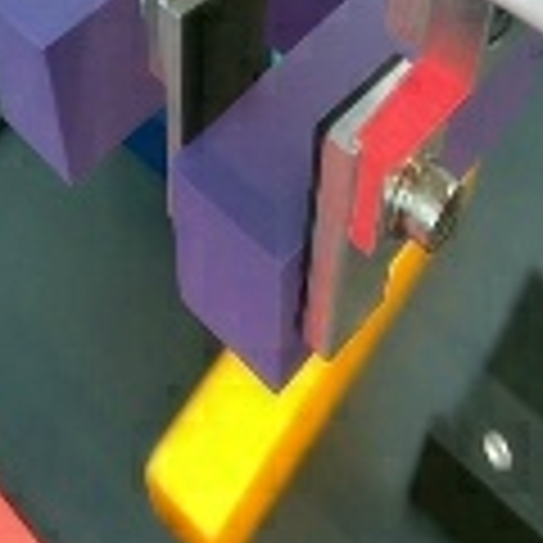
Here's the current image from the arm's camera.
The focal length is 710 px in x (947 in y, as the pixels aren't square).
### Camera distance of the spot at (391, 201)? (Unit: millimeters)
111 mm

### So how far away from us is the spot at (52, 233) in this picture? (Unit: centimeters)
37.4 cm

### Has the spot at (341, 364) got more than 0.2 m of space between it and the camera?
yes

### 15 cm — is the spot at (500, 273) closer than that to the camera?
no

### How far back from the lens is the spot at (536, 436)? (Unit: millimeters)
311 mm

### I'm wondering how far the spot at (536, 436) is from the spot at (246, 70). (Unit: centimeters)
22.0 cm

